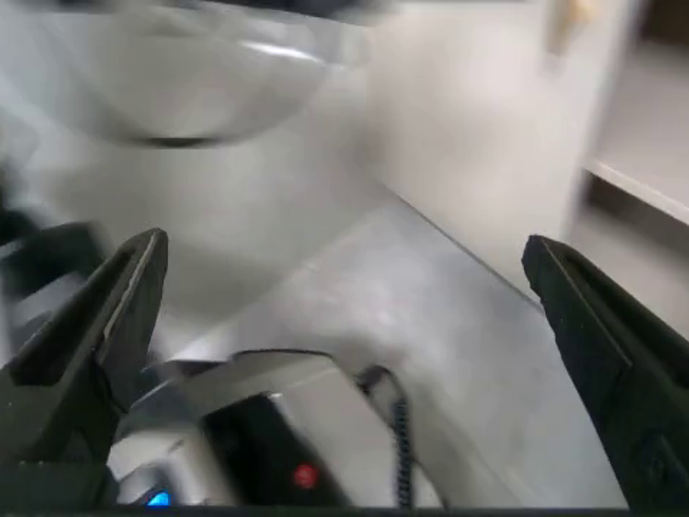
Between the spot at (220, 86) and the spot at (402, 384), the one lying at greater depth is the spot at (402, 384).
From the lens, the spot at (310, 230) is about 102.2 cm away.
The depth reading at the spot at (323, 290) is 98.9 cm.
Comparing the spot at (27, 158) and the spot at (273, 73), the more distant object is the spot at (273, 73).
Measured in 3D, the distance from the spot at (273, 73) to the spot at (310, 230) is 36.5 cm.
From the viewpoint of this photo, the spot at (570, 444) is 74.0 cm away.
